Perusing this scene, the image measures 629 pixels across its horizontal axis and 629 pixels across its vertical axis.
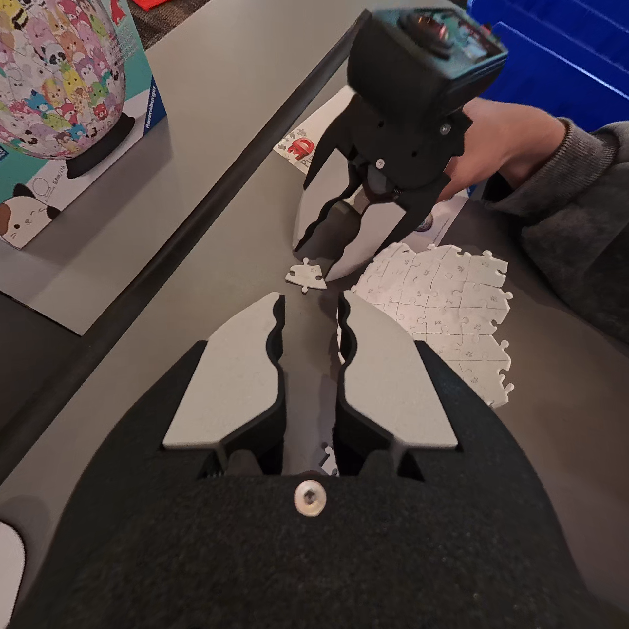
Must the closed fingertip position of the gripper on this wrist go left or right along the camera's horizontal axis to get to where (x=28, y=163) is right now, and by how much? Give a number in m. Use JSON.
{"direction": "left", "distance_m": 0.209}

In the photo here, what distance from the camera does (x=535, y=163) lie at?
231 mm

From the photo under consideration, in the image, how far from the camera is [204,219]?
10.08 inches

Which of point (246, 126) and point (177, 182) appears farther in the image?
point (246, 126)

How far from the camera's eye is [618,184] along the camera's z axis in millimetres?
219

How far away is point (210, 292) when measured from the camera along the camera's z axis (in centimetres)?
23.9

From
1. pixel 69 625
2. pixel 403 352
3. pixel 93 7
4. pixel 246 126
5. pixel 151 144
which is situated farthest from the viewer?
pixel 246 126

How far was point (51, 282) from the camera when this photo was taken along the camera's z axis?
0.714ft

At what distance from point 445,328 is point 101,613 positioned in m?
0.252

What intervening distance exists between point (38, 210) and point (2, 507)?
0.218 meters

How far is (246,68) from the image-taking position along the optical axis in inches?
12.42

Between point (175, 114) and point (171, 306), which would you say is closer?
point (171, 306)

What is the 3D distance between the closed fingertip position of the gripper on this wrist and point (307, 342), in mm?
105

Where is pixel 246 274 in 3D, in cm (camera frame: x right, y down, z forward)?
(-6.4, -3.8, 24.9)

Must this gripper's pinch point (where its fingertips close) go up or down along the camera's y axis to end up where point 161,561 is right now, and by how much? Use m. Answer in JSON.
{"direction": "down", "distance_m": 0.048}

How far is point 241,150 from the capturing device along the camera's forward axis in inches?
11.17

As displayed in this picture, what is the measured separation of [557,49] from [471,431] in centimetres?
59.3

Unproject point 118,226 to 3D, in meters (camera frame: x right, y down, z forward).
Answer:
(-0.178, -0.080, 0.240)

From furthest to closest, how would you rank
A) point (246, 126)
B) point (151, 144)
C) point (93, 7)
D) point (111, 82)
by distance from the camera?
point (246, 126) → point (151, 144) → point (111, 82) → point (93, 7)

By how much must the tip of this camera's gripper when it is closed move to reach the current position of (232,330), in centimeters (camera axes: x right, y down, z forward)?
(-2.9, 1.6, -4.5)

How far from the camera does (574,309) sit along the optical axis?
30.6 centimetres

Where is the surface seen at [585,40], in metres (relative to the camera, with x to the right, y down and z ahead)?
(0.368, -0.372, 0.357)

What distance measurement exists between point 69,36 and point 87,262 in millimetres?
154

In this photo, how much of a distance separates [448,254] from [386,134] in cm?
9.7

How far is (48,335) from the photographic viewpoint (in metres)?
0.207

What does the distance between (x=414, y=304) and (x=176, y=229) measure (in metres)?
0.234

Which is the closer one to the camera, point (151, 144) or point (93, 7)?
point (93, 7)
